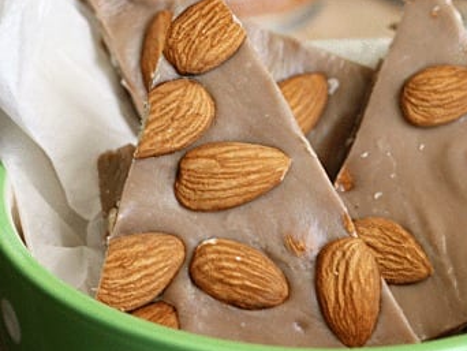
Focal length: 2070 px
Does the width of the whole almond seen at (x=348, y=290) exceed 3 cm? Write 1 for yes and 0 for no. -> 0
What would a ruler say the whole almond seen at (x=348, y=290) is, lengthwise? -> 2.3 cm
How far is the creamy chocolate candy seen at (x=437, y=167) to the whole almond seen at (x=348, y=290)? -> 4.8 cm
